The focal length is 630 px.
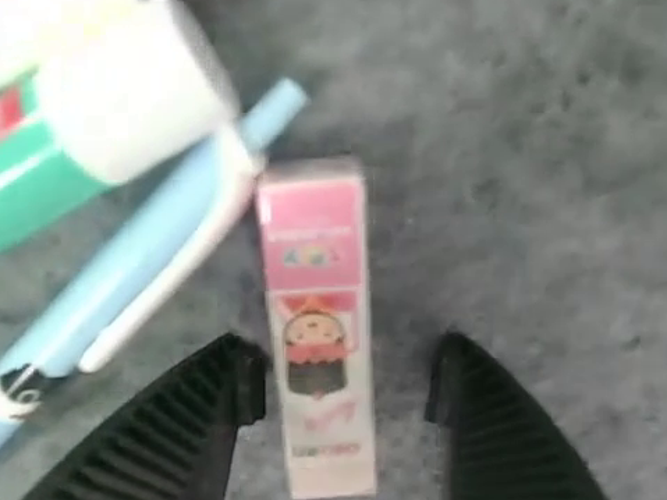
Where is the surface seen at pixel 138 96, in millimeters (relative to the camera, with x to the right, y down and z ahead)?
(-28, -22, 89)

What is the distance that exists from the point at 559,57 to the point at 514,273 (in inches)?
1.57

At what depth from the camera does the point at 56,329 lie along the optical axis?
0.109 m

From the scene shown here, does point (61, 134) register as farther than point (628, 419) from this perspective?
No

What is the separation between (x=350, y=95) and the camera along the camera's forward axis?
10.9cm

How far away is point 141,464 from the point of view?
0.093 meters

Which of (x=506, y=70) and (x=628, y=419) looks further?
(x=628, y=419)

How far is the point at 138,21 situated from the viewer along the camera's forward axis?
0.291 ft

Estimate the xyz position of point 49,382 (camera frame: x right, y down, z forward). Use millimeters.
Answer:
(-52, 24, 114)

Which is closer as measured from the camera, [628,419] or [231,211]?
[231,211]

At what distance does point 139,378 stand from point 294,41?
2.82 inches

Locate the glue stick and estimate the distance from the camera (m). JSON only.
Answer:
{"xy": [14, 156], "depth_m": 0.091}

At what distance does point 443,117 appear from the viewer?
0.111 m

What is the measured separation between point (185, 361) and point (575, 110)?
0.278 feet

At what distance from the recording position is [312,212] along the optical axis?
0.331ft

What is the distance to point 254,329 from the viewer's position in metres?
0.123

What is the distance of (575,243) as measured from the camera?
120 mm

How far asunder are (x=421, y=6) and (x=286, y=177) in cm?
3.6

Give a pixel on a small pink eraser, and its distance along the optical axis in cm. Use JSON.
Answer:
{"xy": [308, 275], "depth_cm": 10.5}

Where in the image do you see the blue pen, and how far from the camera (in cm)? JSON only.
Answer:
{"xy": [126, 311], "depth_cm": 11.0}
